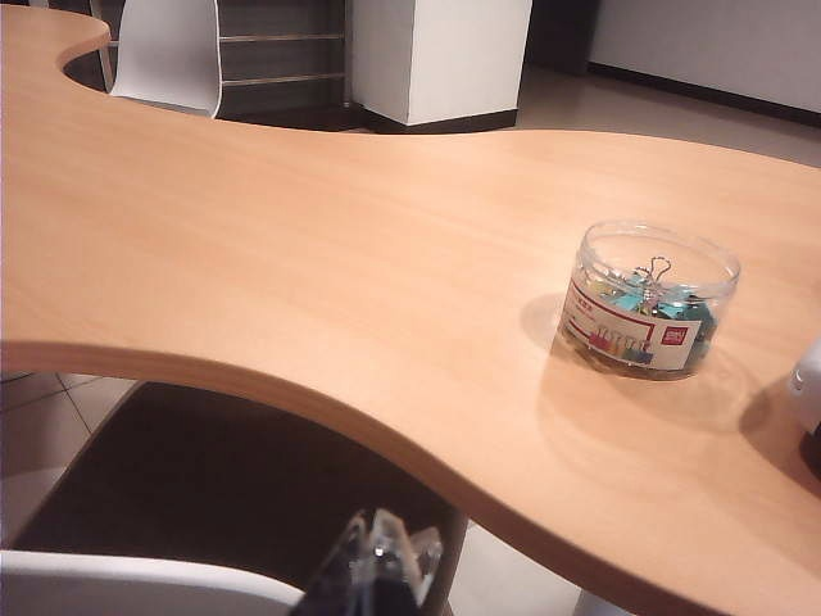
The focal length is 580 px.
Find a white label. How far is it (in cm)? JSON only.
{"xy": [634, 339], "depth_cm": 35.8}
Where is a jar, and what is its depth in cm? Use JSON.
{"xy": [651, 289], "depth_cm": 35.5}
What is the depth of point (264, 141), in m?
0.71
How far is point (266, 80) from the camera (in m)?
3.04
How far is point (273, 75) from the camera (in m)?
3.09
